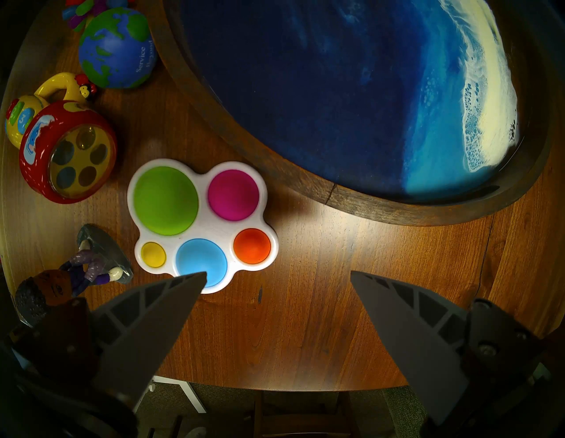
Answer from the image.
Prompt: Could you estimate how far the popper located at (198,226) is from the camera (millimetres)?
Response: 185 millimetres.

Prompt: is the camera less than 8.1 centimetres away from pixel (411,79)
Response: No.

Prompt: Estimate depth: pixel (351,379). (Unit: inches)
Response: 9.1 inches.

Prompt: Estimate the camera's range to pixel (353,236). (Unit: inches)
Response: 7.7 inches.

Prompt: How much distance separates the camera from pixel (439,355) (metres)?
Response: 0.052 metres.

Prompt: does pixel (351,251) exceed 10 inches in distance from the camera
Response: No.

